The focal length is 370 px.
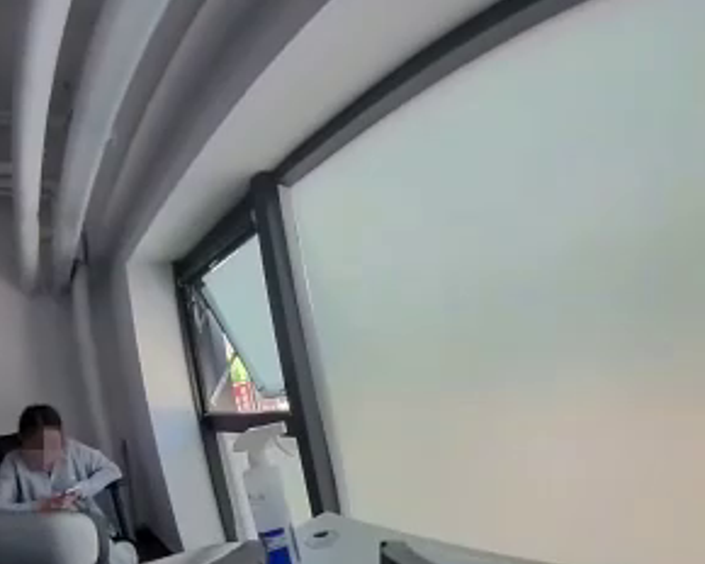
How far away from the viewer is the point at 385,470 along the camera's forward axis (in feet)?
3.29

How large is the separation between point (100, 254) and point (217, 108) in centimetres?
156.1

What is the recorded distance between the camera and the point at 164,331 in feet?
5.65

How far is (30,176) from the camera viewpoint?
109.9 cm

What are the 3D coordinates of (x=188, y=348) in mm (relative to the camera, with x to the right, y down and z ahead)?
(-852, 323, 1777)

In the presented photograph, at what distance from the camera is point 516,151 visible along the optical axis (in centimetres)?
77.3

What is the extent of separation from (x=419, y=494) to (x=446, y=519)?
10.3 cm

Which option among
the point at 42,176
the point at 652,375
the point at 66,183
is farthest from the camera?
the point at 42,176

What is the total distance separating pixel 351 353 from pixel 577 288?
655 mm

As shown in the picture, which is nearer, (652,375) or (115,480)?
(652,375)

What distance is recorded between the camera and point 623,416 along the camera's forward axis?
1.946 ft

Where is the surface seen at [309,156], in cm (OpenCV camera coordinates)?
(-12.7, -38.9, 114.8)

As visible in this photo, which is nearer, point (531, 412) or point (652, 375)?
point (652, 375)

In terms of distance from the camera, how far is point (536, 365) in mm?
727

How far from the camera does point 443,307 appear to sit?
890 mm

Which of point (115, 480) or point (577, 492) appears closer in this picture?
point (577, 492)

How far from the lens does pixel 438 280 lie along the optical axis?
2.960ft

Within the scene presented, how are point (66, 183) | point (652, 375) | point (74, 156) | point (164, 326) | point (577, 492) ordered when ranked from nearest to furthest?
point (652, 375) → point (577, 492) → point (74, 156) → point (66, 183) → point (164, 326)

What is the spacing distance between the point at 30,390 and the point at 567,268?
2.82 meters

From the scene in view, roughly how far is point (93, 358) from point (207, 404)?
0.86m

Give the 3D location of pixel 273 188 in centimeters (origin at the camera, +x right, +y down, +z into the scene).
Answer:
(-26.6, -32.7, 127.0)

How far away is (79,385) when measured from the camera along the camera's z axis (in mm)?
2034

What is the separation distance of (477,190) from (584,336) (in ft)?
1.28
